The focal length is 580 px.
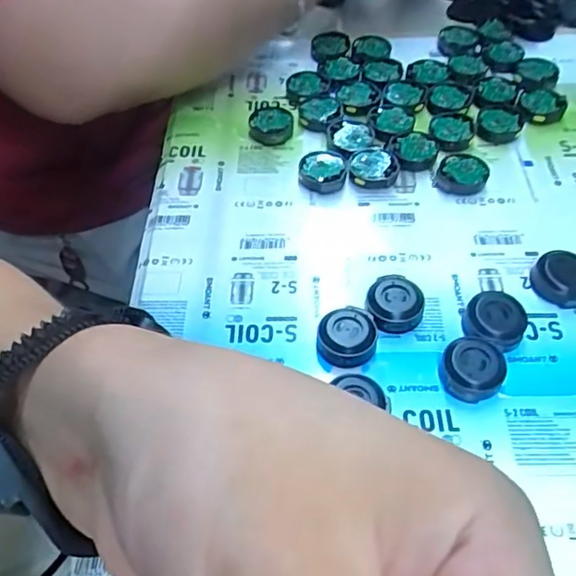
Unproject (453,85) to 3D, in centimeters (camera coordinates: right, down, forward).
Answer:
(11.6, -14.2, 40.7)

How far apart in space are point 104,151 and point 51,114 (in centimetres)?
18.9

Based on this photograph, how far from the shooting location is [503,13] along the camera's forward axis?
45.8 centimetres

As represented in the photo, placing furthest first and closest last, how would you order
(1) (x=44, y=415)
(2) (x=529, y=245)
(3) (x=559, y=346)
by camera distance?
(2) (x=529, y=245)
(3) (x=559, y=346)
(1) (x=44, y=415)

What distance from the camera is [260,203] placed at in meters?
0.360

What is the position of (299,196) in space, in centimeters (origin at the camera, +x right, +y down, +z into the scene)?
(0.7, -5.7, 36.2)

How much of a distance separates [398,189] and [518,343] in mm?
124

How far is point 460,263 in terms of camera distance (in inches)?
12.80

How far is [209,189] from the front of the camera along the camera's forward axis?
1.210ft

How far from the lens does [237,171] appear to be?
0.381 m

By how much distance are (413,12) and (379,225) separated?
0.265 meters

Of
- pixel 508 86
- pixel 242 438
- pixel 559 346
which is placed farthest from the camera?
pixel 508 86

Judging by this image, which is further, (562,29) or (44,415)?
(562,29)

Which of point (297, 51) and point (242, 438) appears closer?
point (242, 438)

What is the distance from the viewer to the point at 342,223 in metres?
0.351

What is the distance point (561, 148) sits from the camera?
380 mm

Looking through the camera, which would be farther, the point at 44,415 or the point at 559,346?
the point at 559,346

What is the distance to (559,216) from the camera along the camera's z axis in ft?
1.126

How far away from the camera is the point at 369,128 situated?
38.5 centimetres

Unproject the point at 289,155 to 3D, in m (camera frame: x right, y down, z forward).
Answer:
(0.001, -0.089, 0.388)

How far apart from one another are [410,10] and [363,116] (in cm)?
17.7

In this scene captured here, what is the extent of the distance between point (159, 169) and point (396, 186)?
15.4cm

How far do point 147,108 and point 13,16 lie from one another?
0.213 metres
